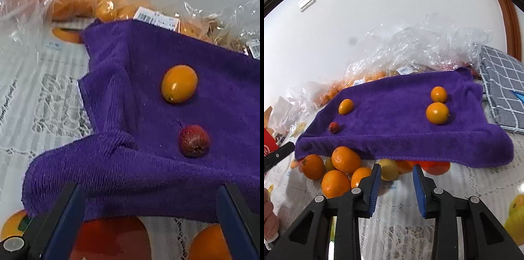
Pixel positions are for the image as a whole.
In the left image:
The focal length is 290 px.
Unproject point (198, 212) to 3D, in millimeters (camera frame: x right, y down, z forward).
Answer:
(43, 53, 174)

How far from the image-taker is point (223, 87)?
32.0cm

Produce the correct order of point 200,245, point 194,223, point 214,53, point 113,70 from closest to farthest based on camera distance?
point 200,245 < point 194,223 < point 113,70 < point 214,53

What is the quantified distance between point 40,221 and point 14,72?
0.181 metres

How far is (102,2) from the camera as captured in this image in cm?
35.2

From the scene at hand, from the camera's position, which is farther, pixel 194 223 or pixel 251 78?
pixel 251 78

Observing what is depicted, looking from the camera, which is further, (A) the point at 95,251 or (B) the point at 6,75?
(B) the point at 6,75

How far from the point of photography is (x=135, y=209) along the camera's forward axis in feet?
0.547

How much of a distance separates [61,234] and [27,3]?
26.2 centimetres

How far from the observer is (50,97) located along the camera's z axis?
227 mm

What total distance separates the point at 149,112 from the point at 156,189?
0.095 metres

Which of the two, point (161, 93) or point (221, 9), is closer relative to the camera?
point (161, 93)

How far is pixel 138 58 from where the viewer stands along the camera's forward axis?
0.283 meters

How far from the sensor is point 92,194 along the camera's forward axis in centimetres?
15.3

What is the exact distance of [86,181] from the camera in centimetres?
14.9

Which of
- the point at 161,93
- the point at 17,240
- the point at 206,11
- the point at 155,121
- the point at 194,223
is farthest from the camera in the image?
the point at 206,11

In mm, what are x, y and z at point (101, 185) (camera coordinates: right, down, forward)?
(-15, 30, 151)

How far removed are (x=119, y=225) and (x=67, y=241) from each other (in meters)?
0.073

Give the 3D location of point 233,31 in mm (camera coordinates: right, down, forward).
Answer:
(145, -139, 370)

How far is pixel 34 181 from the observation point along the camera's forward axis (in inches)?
5.76

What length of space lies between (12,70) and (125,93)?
111mm

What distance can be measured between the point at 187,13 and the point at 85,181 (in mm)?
305

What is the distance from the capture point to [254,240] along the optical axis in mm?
73
